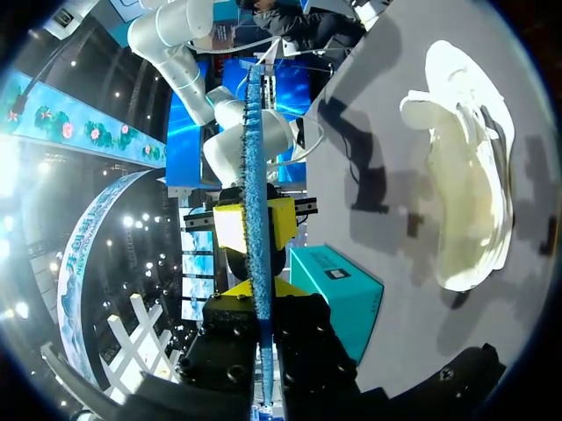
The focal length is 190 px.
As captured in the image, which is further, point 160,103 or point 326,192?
point 160,103

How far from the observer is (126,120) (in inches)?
127.59

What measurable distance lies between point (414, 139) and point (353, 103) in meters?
0.248

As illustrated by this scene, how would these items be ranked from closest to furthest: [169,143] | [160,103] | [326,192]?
[326,192], [169,143], [160,103]

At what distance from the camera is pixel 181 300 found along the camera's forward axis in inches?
235.44

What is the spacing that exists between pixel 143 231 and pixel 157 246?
85.0 centimetres

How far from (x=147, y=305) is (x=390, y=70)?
22.548ft

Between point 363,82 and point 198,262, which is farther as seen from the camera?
point 198,262

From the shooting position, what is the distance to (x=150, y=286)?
472.8 cm

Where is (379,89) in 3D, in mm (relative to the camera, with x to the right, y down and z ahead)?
(231, -267, 296)

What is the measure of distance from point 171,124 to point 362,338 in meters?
2.859

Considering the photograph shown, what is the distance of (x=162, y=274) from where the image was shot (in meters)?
5.376

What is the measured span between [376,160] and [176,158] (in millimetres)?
2444

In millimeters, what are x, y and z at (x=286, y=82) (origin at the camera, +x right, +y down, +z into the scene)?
(164, -1800, 2161)

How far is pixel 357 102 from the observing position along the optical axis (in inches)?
15.56

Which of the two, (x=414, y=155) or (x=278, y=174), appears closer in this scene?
(x=414, y=155)

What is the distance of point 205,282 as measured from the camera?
613.7cm

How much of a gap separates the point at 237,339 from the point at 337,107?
2.082 ft

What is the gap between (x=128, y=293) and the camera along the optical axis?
12.053ft

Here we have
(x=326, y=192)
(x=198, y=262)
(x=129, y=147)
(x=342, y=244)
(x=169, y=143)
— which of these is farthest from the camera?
(x=198, y=262)

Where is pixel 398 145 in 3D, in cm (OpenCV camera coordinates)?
(23.6, -12.5, 28.4)

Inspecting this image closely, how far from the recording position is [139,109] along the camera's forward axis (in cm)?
358.9

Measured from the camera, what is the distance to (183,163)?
2186 millimetres
